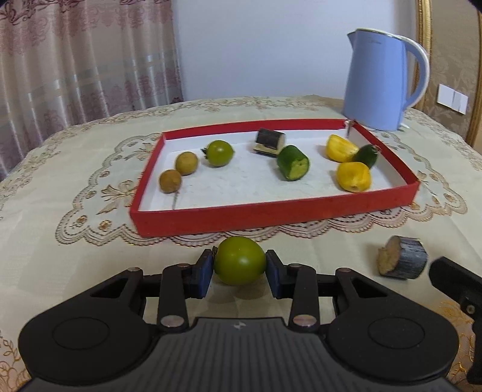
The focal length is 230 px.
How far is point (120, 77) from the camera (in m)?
0.833
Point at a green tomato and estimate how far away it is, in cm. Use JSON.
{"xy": [240, 260], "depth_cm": 13.0}
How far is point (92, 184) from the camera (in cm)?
28.5
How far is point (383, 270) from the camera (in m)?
0.155
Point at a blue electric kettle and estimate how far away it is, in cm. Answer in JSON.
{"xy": [377, 101], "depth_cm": 39.1}
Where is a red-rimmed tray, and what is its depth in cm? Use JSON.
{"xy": [245, 194], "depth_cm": 24.7}
